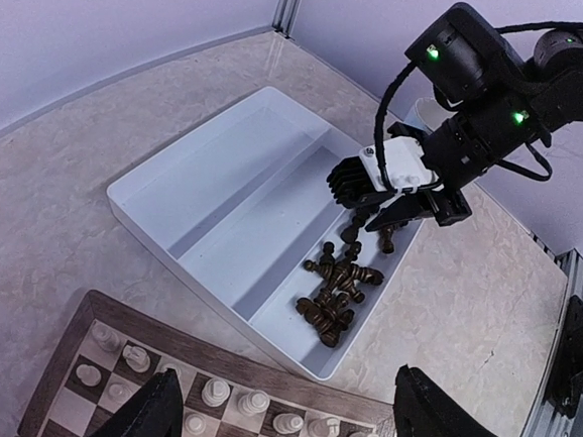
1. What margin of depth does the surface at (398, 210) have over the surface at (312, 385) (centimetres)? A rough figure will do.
4 cm
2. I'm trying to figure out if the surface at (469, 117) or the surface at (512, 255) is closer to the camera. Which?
the surface at (469, 117)
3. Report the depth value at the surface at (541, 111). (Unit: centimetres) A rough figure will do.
21 cm
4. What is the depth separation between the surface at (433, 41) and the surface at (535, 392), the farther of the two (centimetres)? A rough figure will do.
11 cm
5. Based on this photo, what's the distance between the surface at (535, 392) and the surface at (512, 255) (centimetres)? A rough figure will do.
20 cm
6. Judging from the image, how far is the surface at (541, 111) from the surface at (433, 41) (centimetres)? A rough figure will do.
10 cm
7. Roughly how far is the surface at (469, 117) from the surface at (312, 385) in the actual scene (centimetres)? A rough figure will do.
25 cm
